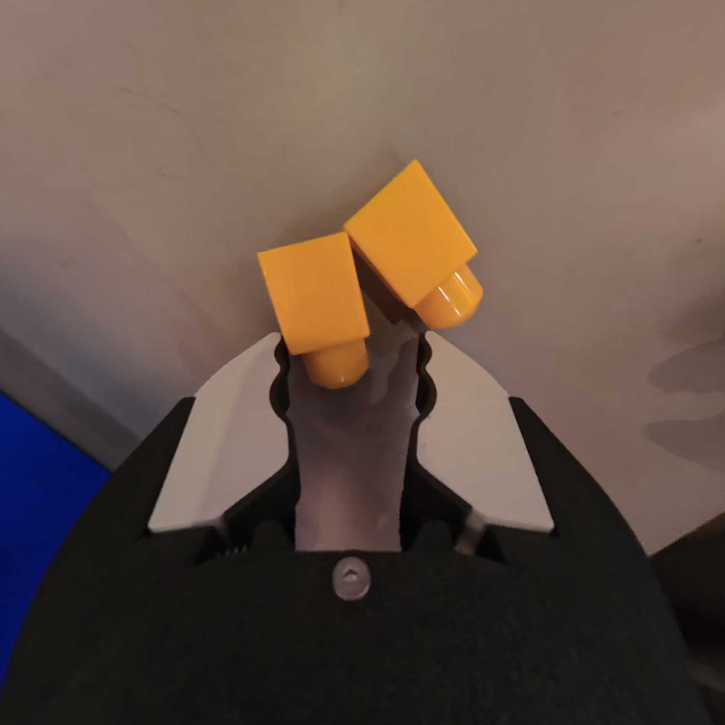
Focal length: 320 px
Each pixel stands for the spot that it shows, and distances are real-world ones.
The distance separating the point at (124, 95) and the point at (622, 377) is roughly 258 millimetres.
The estimated depth of the point at (635, 159) from the camera is 138 millimetres.
The estimated depth of the point at (228, 82) from the camera is 114 millimetres.
The z-distance from the camera to the point at (324, 423) is 164 millimetres.
